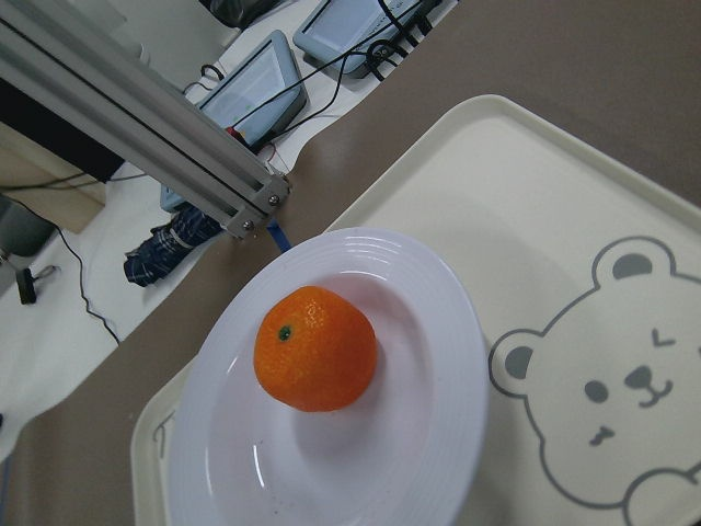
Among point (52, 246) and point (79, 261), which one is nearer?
point (79, 261)

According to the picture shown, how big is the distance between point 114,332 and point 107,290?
0.11m

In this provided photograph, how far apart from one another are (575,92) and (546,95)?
19mm

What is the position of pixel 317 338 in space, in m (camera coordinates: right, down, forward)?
(-0.019, 0.041, 0.270)

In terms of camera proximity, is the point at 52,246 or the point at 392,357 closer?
the point at 392,357

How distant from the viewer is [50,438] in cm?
50.0

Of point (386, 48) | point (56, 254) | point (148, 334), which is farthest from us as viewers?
point (56, 254)

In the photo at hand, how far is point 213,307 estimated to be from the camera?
0.44m

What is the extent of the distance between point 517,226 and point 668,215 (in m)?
0.07

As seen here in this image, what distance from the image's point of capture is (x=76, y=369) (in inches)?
30.33

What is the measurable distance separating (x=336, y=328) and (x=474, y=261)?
0.09 meters

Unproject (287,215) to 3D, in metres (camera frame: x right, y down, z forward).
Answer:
(-0.055, -0.040, 0.434)

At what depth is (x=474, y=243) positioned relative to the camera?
0.30m

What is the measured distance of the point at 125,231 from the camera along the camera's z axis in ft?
2.97

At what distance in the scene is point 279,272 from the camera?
0.35m

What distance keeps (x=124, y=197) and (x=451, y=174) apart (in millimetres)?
826

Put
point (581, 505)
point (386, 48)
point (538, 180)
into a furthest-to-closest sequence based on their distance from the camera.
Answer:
point (386, 48) > point (538, 180) > point (581, 505)

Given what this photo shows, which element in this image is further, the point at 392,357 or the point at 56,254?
the point at 56,254

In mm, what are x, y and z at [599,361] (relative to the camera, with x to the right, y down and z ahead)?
(114, 46, 232)

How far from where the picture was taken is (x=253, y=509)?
0.997ft

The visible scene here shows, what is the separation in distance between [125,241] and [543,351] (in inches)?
31.68

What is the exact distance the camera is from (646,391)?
0.21 metres

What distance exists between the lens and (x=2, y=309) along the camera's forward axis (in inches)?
43.69
